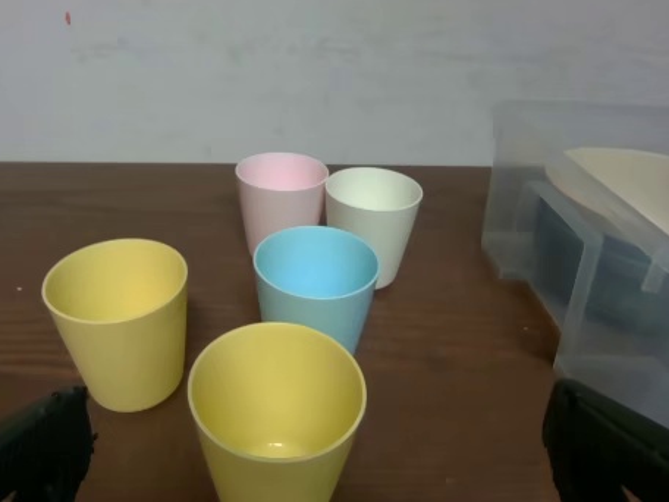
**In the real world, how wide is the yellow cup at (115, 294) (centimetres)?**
6.6 cm

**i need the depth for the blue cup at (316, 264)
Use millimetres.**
322 mm

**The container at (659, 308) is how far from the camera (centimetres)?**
23.1 cm

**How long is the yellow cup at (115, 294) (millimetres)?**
100 mm

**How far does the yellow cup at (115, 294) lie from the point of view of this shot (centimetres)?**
29.4 cm

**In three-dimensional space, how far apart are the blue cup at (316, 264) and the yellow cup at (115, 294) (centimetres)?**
12.9 cm

